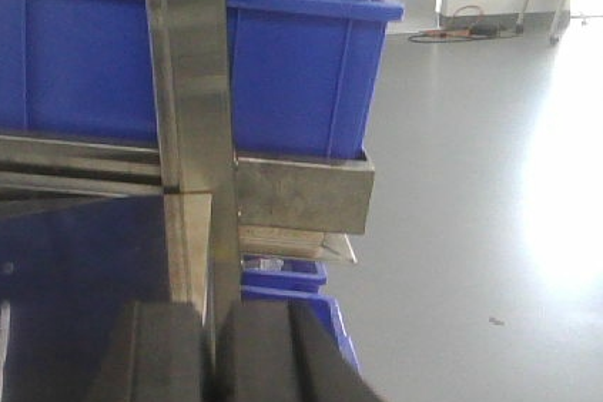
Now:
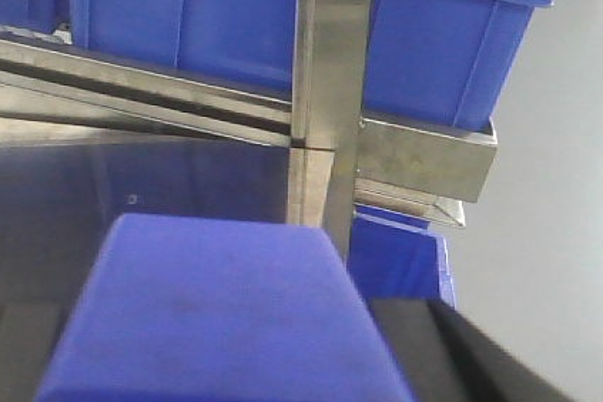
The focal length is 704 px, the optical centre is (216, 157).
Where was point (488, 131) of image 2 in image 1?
[362, 158]
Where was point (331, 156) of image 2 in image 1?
[208, 197]
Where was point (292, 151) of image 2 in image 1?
[167, 198]
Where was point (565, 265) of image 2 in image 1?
[451, 319]
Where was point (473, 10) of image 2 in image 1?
[329, 32]
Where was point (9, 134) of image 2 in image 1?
out of view
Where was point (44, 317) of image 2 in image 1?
on the gripper
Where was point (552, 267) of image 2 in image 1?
[440, 322]
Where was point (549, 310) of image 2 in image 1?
[446, 365]
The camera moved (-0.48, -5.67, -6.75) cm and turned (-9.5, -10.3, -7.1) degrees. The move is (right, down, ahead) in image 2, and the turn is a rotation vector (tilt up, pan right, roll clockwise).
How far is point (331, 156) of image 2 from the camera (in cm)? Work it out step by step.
Same point in image 1: (208, 197)
Lens distortion: small
With the camera's turn undone = (208, 197) rotated by (9.5, 10.3, 7.1) degrees = (338, 86)
Disparity in y = 86 - 156 = -70 px
Pixels from centre = 86 - 157 = -71 px
Depth = (focal length * move down - pixels from centre * move ahead) / disparity = (704 * (-5.67) - (-71) * (-6.75)) / (-70) = (-3991.68 - 479.25) / (-70) = -4470.93 / (-70) = 63.9 cm
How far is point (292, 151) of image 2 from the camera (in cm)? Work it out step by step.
Same point in image 1: (167, 198)
Lens distortion: small
With the camera's turn undone = (167, 198) rotated by (9.5, 10.3, 7.1) degrees = (297, 82)
Disparity in y = 82 - 151 = -69 px
Pixels from centre = 82 - 157 = -75 px
Depth = (focal length * move down - pixels from centre * move ahead) / disparity = (704 * (-5.67) - (-75) * (-6.75)) / (-69) = (-3991.68 - 506.25) / (-69) = -4497.93 / (-69) = 65.2 cm
